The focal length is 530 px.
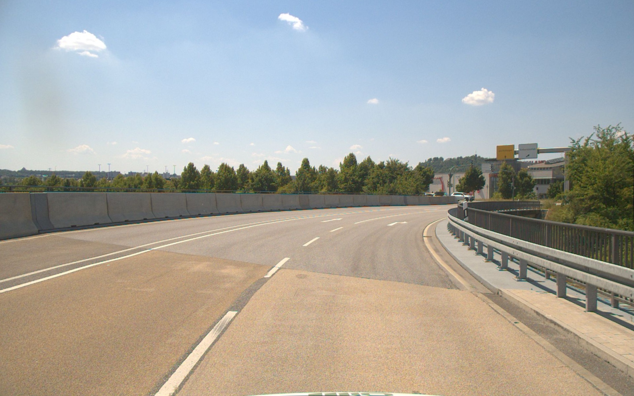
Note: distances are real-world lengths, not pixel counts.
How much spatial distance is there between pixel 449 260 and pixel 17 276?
9417 mm

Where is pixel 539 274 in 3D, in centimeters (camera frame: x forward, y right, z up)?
(872, 355, -124)

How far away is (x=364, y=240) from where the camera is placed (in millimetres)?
18454

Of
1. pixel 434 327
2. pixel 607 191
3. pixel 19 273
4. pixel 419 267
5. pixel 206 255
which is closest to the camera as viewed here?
pixel 434 327

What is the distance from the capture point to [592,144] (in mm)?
63299

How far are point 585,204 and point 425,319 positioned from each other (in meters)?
56.0

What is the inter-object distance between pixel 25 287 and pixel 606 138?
211 feet

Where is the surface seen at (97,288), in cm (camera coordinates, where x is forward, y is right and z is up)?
(815, -343, -137)

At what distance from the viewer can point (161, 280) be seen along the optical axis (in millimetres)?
9144

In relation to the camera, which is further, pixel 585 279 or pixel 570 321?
pixel 585 279

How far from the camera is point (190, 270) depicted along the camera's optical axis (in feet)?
33.9

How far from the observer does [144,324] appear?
6.22m

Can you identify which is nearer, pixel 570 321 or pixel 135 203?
pixel 570 321

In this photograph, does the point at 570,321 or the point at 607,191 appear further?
the point at 607,191

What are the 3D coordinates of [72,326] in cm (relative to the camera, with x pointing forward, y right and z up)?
(596, -280, -141)

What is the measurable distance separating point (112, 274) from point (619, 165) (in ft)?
188

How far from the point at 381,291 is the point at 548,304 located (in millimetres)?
2548

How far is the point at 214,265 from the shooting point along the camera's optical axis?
11116 mm

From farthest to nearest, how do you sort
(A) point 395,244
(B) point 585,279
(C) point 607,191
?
(C) point 607,191 → (A) point 395,244 → (B) point 585,279

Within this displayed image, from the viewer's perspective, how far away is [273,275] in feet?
34.0

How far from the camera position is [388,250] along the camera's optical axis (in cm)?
1519

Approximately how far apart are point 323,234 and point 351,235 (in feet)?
3.58

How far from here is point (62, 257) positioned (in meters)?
11.6
